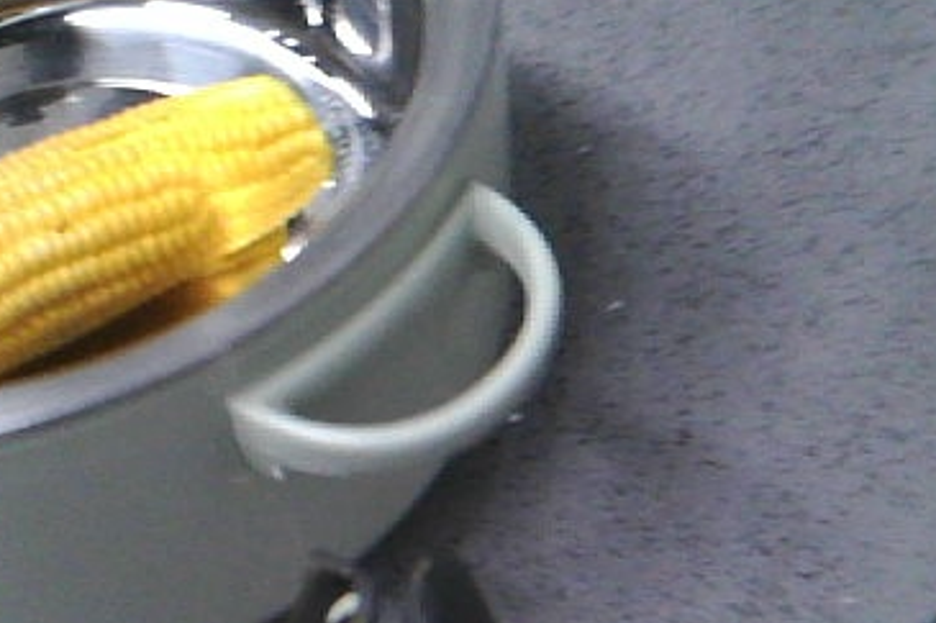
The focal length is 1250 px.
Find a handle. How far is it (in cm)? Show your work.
Location: (278, 439)
Edges: (299, 470), (549, 249)
Apparent span = √((549 - 299)² + (470 - 249)²) = 334 px
Physical span ≈ 6.6 cm
Depth = focal length · physical span / apparent span = 1250 · 6.6 / 334 = 24.7 cm
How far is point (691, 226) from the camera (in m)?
0.412
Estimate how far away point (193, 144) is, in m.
0.309
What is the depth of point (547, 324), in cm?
23.7
